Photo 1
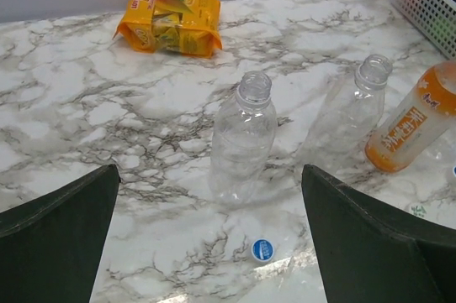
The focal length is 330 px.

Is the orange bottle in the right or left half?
Right

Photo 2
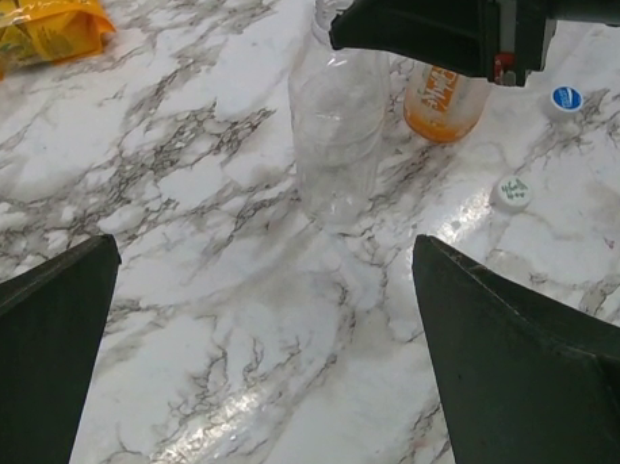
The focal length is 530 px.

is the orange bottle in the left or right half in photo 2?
Right

